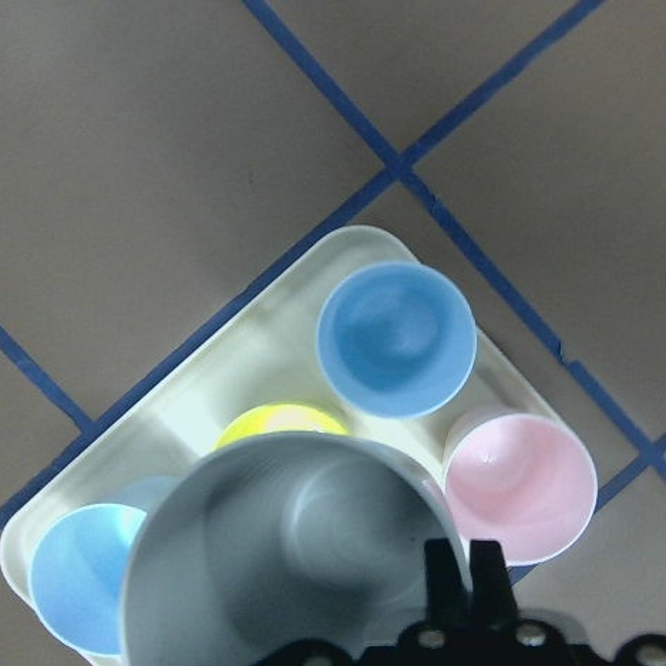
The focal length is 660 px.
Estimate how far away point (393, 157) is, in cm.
37.3
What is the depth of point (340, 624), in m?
0.210
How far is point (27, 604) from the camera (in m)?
0.389
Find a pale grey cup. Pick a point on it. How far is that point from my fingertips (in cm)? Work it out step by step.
Where the fingertips would meet: pixel (462, 580), depth ~ 16.0 cm
Pale grey cup: pixel (281, 571), depth ~ 20.9 cm
Forward = object depth - fingertip depth = 20.9 - 16.0 = 4.9 cm
Right of the fingertips ~ -5.4 cm
Down from the fingertips ~ 1.4 cm
Straight-line distance = sqrt(forward**2 + right**2 + down**2) = sqrt(4.9**2 + (-5.4)**2 + 1.4**2) = 7.4 cm
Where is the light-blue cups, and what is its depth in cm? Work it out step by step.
Pixel: (81, 577)
Edges: (63, 643), (111, 495)
Size in pixels = sqrt((111 - 63)**2 + (643 - 495)**2) = 156 px
Real size ~ 7.4 cm
Distance = focal length * real size / size in pixels = 660 * 7.4 / 156 = 31.3 cm
